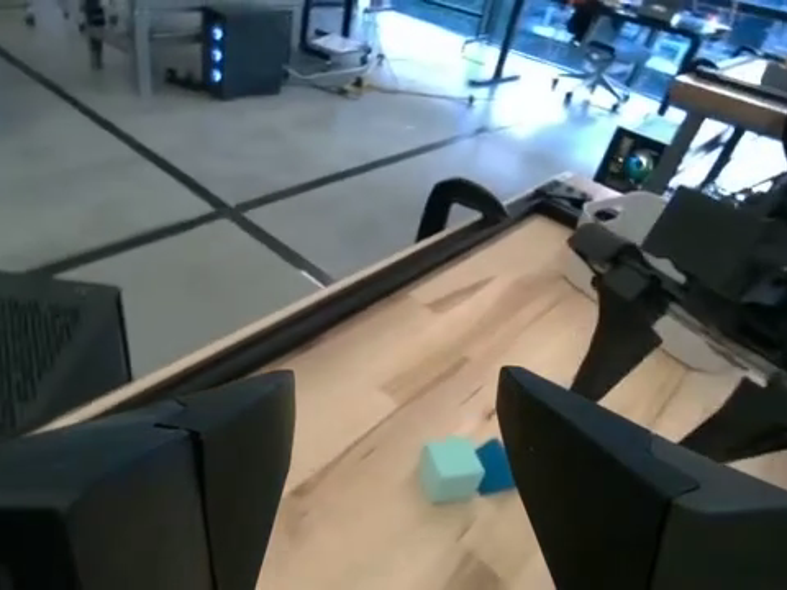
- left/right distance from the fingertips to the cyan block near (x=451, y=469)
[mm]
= right 55
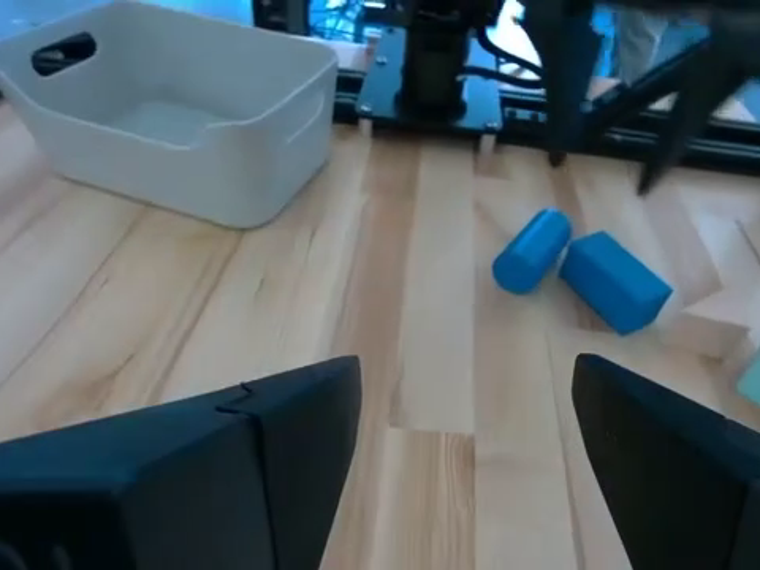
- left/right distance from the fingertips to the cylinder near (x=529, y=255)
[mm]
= right 57
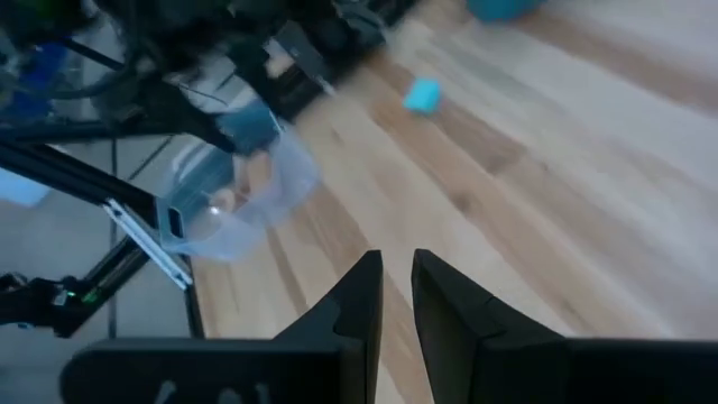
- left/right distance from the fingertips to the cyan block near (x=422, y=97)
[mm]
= right 52
